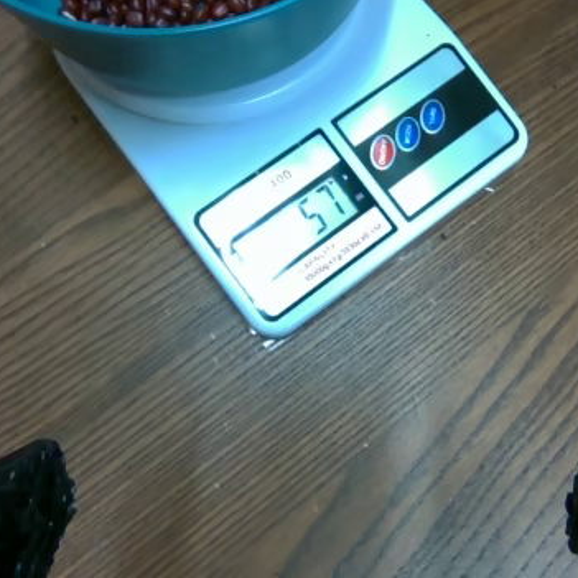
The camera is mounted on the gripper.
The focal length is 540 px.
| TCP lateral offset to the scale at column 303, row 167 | left by 12 mm |
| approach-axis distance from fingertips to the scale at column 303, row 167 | 156 mm |
